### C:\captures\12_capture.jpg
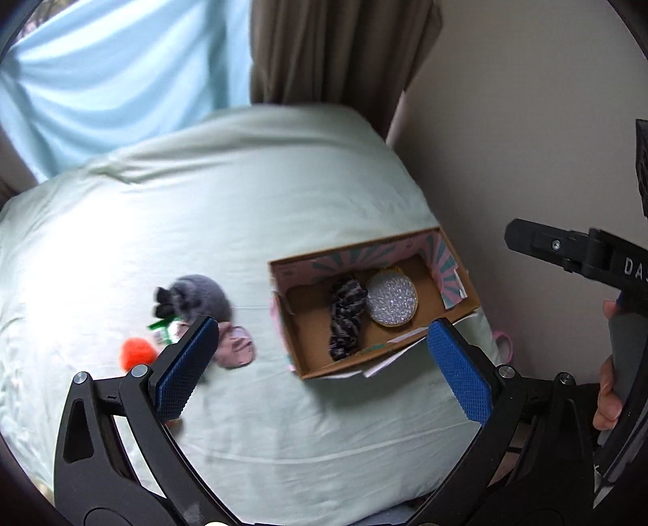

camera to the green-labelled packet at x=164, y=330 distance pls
30.2 cm
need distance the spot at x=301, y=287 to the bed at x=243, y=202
20.0 cm
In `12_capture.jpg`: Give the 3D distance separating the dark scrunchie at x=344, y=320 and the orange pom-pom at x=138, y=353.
30.6 cm
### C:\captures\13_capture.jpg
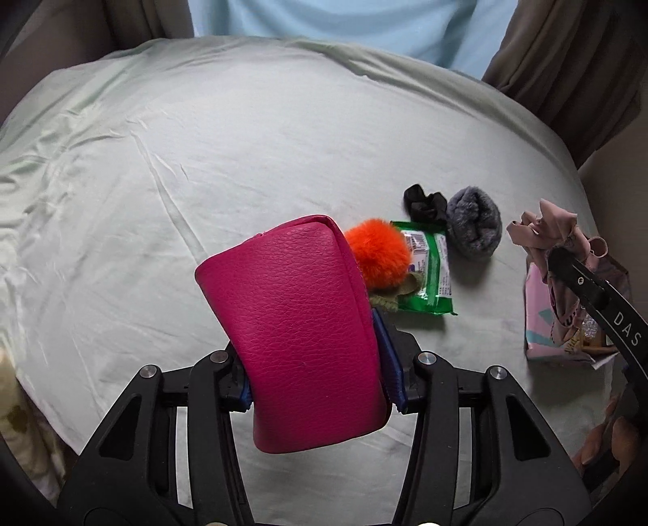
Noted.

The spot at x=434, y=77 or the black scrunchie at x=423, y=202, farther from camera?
The spot at x=434, y=77
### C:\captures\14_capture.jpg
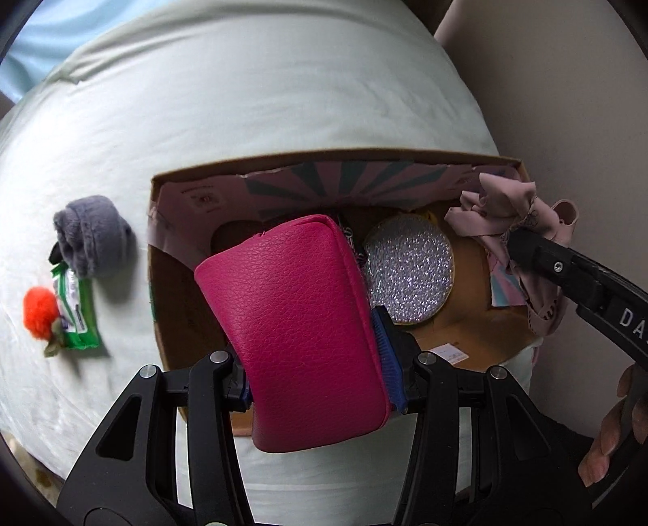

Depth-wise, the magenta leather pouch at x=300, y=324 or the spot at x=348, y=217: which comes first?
The magenta leather pouch at x=300, y=324
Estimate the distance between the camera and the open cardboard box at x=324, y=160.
13.0 cm
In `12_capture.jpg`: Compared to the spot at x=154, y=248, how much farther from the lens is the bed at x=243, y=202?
7.9 cm
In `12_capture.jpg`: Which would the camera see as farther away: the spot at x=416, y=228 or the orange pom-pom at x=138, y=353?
The spot at x=416, y=228
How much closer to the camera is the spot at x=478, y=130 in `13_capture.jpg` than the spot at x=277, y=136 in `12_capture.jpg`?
16.2 cm
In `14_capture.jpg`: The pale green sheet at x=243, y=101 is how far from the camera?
22.2 cm
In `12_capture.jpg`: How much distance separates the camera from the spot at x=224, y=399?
27.4 cm
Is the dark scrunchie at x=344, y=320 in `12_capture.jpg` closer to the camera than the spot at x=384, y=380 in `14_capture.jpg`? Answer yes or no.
No
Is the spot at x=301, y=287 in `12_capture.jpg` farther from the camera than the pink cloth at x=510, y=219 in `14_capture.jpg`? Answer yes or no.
Yes
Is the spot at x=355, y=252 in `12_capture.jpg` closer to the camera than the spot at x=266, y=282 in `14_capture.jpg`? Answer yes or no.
No
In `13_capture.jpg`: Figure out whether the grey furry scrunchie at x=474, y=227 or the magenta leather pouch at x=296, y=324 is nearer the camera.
The magenta leather pouch
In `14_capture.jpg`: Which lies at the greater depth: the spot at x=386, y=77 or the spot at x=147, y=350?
The spot at x=386, y=77
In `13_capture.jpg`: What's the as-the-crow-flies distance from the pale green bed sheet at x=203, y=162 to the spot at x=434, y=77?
46.2 cm
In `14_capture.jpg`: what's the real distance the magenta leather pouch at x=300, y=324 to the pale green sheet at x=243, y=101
24.4 cm
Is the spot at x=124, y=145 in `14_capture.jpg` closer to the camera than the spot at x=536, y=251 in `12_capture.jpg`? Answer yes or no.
No
